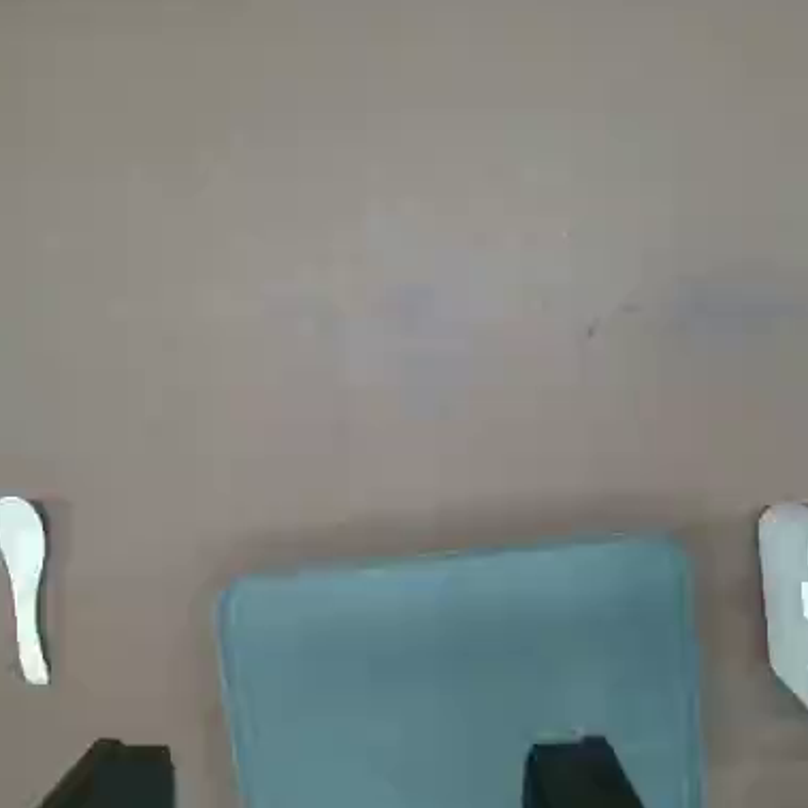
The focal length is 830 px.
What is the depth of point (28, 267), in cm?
59.5
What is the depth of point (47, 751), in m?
0.65
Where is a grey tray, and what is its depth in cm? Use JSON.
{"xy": [453, 689], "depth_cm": 62.0}
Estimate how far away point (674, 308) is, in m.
0.58
